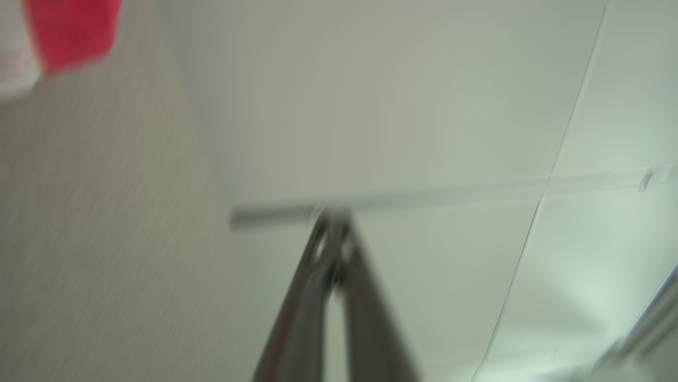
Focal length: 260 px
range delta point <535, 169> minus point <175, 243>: 54 cm
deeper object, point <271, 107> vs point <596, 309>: point <596, 309>
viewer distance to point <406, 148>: 74 cm
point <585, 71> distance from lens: 67 cm
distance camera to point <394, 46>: 61 cm
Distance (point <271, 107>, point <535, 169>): 81 cm
